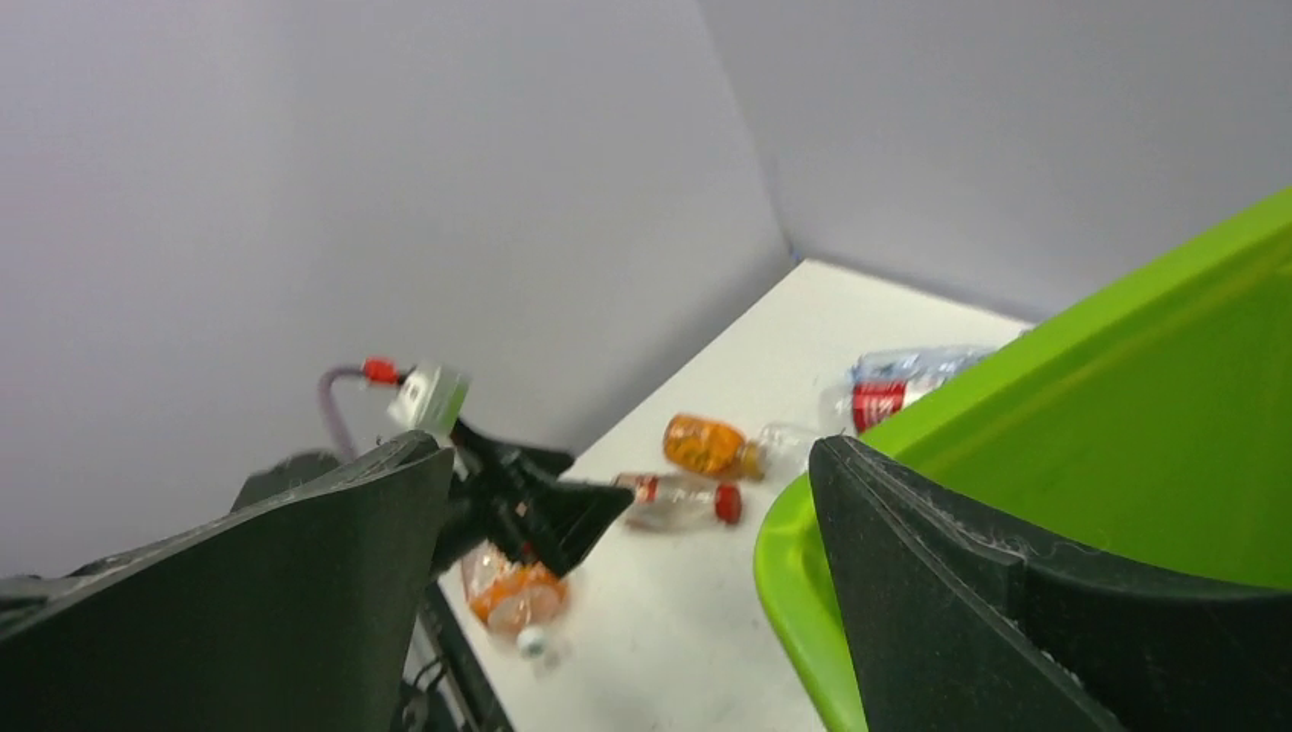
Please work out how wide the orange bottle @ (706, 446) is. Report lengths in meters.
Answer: Just about 0.060 meters.
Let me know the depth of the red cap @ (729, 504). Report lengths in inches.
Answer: The depth is 27.7 inches.
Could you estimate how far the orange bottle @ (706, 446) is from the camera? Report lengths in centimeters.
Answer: Approximately 75.4 centimeters.
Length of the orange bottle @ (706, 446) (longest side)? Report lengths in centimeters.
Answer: 11.8 centimeters or so.
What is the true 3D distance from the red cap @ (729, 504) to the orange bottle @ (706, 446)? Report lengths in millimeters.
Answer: Close to 78 millimeters.
